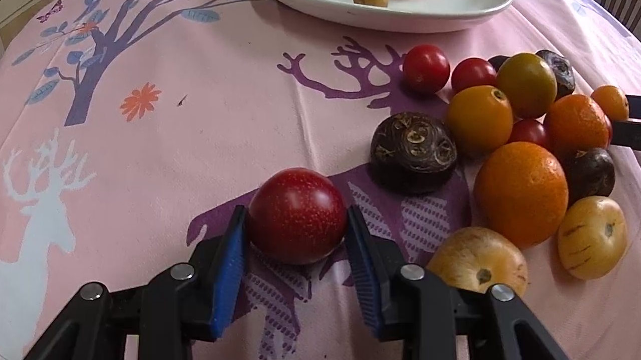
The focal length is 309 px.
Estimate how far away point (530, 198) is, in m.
0.090
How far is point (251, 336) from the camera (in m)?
0.105
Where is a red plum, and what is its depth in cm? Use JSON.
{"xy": [297, 204], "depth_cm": 10.3}
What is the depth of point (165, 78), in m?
0.207
